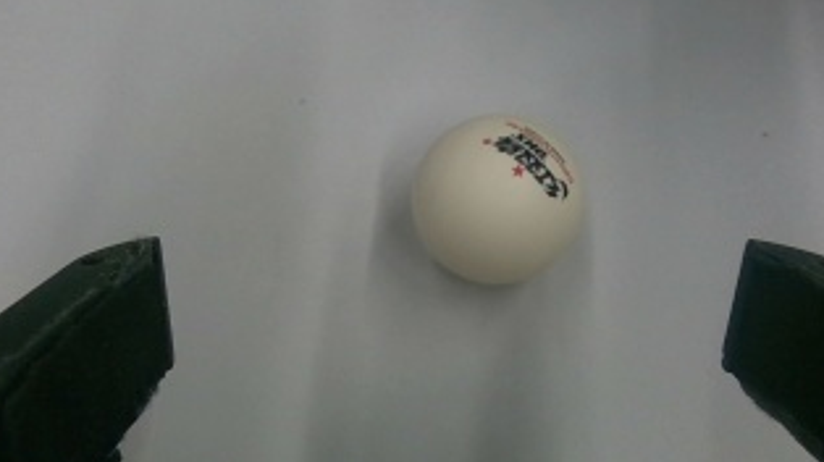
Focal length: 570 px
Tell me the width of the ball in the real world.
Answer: 0.037 m.
